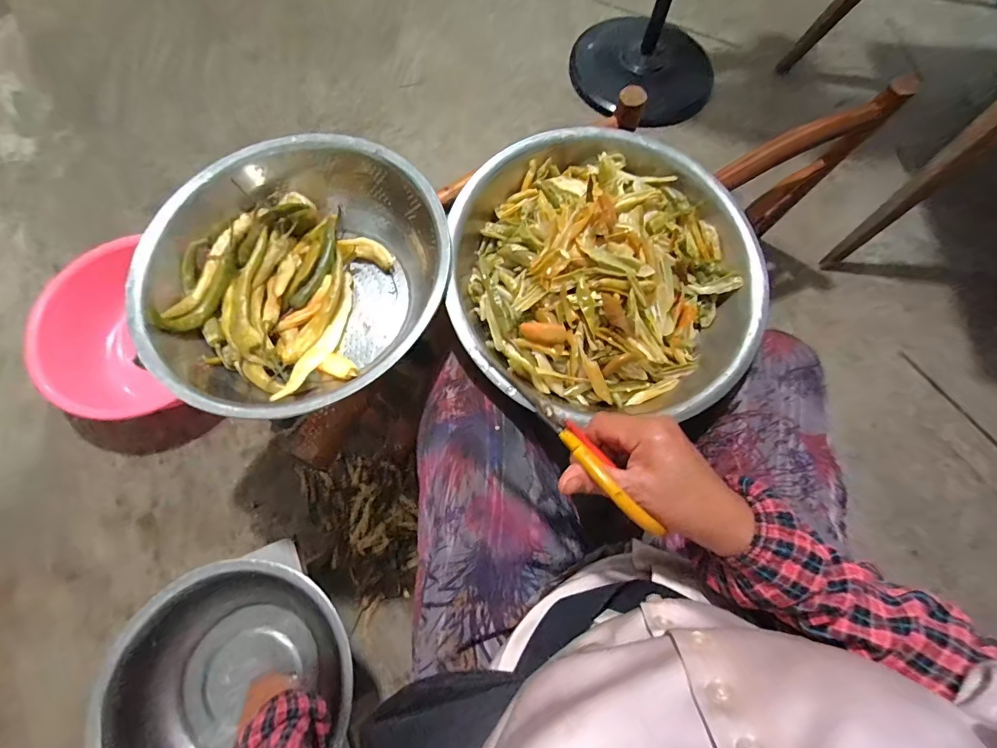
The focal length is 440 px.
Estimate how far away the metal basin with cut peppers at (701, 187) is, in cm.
50.9
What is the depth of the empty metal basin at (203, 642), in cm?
53.2
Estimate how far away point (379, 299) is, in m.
0.461
